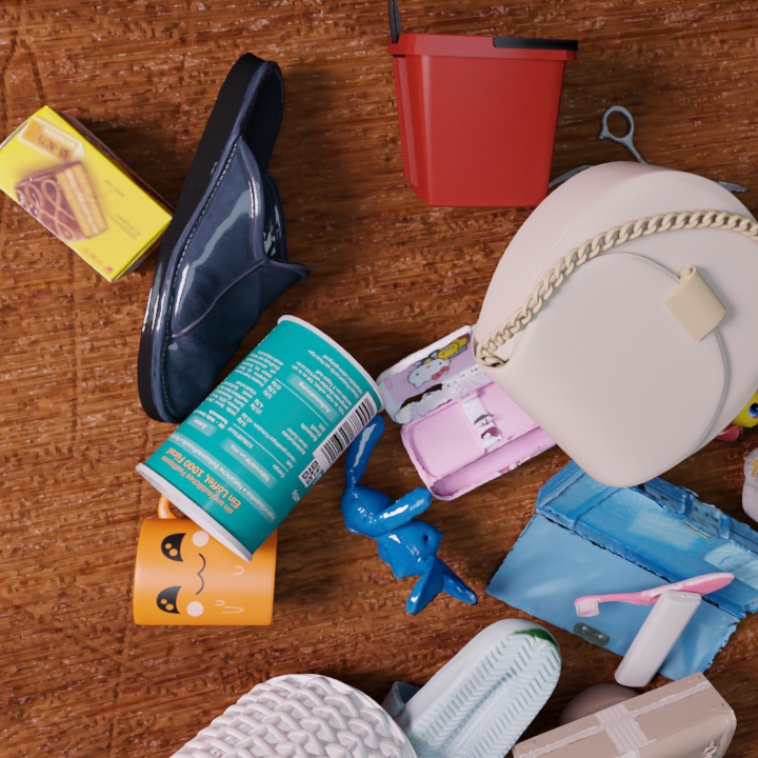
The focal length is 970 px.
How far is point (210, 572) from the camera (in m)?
0.690
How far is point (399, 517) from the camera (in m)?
0.709
